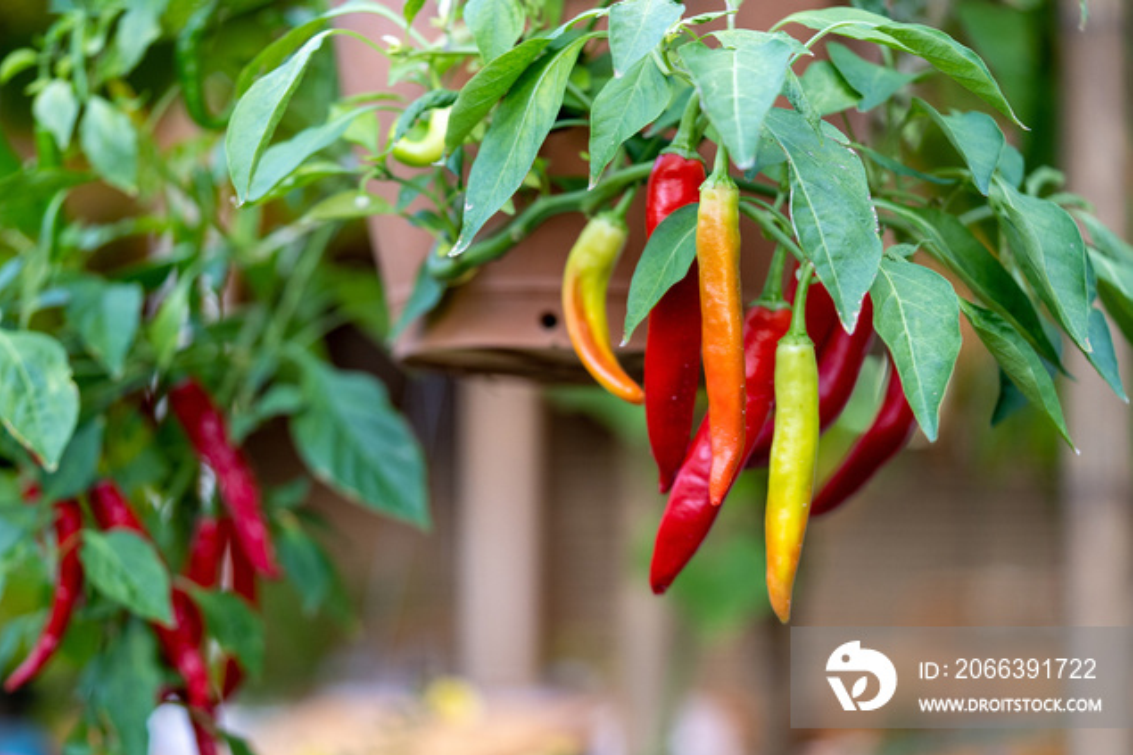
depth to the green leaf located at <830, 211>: 20 in
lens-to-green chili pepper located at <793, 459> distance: 22 in
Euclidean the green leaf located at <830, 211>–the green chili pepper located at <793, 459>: 3 in
